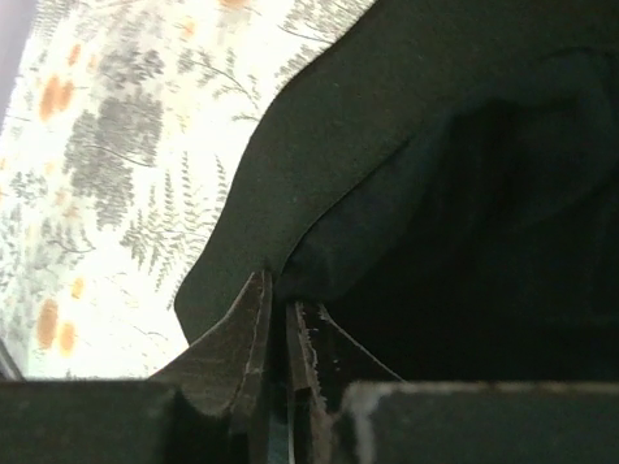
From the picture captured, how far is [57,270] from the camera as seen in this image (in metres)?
0.445

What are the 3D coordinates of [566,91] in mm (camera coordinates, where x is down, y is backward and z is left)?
(-34, -137, -61)

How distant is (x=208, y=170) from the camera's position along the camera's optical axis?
0.324 meters

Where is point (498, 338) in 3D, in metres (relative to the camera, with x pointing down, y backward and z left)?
(0.028, -0.150, -0.049)

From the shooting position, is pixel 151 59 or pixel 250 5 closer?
pixel 250 5

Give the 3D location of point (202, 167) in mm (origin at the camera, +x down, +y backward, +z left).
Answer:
(-38, -329, 64)

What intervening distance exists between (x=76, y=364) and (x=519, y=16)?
1.226ft

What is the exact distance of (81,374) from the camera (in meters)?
0.392

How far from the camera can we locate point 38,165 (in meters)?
0.513

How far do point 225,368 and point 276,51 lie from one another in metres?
0.244

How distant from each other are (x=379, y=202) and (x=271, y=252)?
0.096 feet

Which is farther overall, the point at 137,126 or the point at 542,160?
the point at 137,126

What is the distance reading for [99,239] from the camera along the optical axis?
1.324 feet

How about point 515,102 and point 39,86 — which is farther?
point 39,86

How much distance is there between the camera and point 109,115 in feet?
1.392

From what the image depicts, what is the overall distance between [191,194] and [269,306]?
22.5cm

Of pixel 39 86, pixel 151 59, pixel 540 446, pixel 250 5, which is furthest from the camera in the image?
pixel 39 86

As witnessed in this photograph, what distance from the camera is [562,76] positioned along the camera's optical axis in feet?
0.439

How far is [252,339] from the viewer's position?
9.8cm

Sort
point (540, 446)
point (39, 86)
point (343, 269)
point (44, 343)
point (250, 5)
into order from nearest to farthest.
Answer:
point (540, 446)
point (343, 269)
point (250, 5)
point (44, 343)
point (39, 86)

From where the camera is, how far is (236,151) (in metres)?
0.309

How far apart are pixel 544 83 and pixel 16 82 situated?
654 mm

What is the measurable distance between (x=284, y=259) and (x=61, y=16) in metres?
0.516
